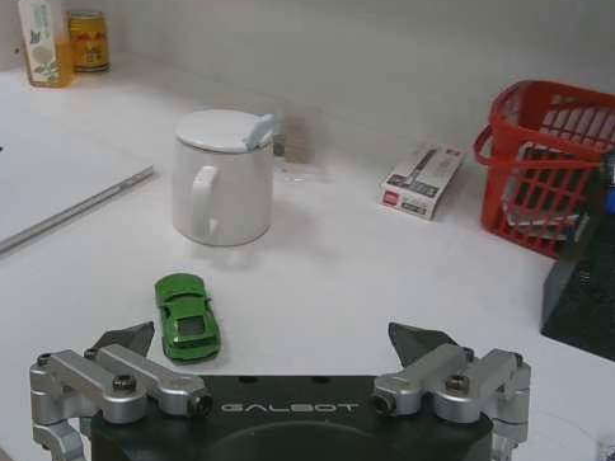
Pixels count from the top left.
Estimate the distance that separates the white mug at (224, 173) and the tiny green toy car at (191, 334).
13.6 cm

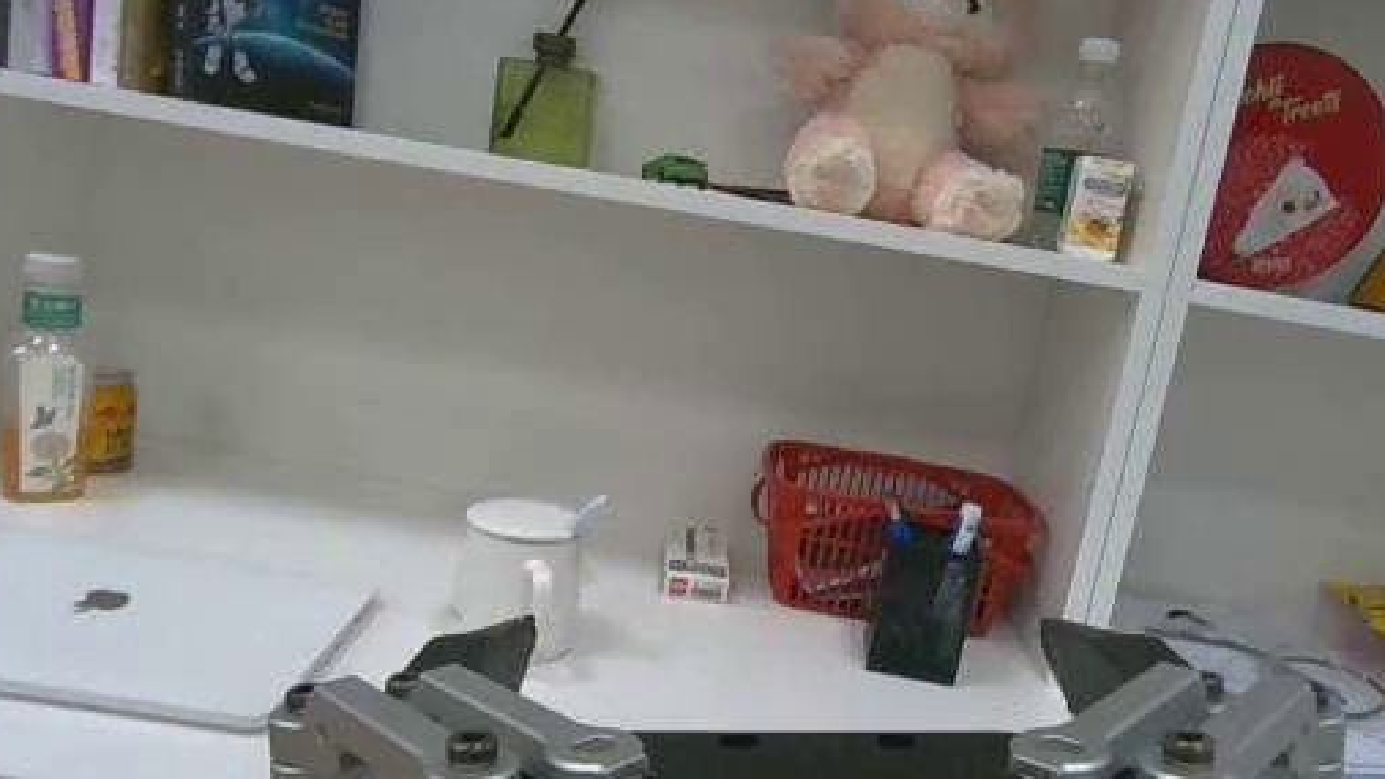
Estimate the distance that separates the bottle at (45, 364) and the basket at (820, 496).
63.6 cm

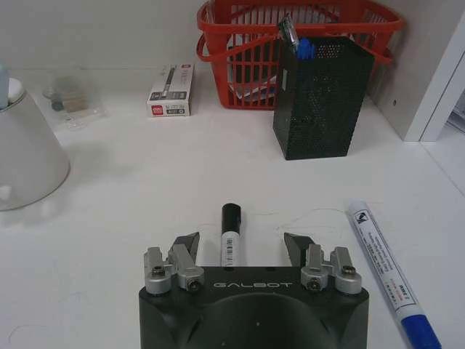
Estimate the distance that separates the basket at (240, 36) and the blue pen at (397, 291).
29.6 cm

